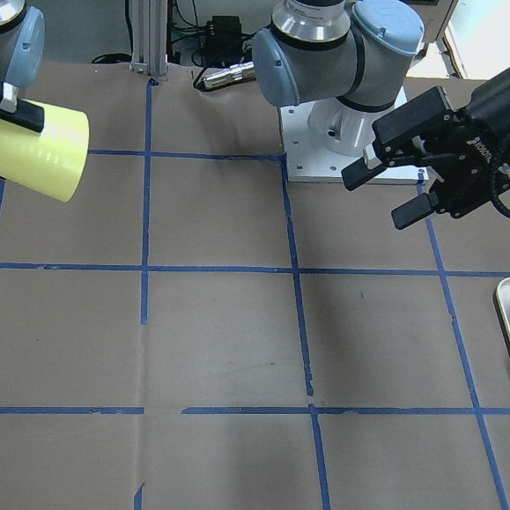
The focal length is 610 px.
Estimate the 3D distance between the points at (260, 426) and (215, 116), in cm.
60.2
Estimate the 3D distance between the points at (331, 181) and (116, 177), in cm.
37.3
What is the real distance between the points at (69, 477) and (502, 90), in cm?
64.3
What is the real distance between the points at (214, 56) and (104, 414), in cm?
170.2
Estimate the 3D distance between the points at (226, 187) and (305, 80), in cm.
21.9
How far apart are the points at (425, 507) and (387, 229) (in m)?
0.46
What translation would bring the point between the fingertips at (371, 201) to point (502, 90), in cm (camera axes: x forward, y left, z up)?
-10.1, -7.1, 6.5
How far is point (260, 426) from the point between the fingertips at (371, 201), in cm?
38.5
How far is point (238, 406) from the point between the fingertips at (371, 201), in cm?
38.5
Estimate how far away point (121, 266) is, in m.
0.97
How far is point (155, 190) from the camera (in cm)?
104.3
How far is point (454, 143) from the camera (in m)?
0.50
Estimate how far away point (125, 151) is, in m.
1.09
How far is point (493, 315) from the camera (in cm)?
95.2
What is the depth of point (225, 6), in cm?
237.5
